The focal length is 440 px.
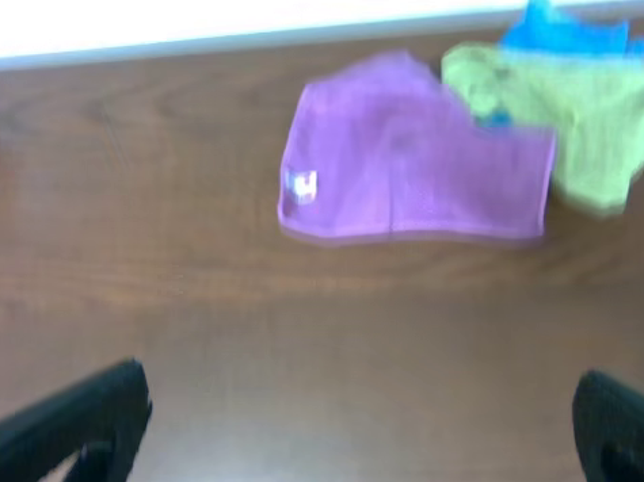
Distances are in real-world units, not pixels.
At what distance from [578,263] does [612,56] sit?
224 millimetres

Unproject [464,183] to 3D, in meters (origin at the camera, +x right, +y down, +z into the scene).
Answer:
(0.145, -0.059, 0.436)

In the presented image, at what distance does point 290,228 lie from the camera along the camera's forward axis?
1.509 ft

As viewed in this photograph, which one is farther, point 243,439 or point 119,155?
point 119,155

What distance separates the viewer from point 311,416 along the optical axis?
39.1 centimetres

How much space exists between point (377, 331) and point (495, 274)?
4.94 inches

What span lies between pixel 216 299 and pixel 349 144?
217mm

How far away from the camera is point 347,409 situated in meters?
0.389

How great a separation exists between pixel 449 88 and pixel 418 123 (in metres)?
0.053

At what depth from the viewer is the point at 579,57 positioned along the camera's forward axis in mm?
437

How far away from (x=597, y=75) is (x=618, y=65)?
0.89 inches

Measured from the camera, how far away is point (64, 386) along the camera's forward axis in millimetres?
438

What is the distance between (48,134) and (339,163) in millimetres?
360

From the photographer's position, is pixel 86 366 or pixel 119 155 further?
pixel 119 155

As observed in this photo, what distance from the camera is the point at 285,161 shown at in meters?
0.488

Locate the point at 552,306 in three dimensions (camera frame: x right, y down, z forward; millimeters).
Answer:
(214, 61, 390)

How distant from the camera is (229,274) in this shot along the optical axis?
0.453 metres

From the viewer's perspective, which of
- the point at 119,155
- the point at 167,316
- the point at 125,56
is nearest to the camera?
the point at 167,316

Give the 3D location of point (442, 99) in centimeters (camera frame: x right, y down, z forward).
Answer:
(12.8, -15.0, 45.6)

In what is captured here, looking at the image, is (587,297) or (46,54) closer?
(587,297)

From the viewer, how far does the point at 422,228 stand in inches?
17.19

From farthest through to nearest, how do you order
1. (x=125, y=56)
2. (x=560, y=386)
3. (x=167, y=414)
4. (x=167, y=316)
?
(x=125, y=56)
(x=167, y=316)
(x=167, y=414)
(x=560, y=386)

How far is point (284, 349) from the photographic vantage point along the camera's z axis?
417 millimetres
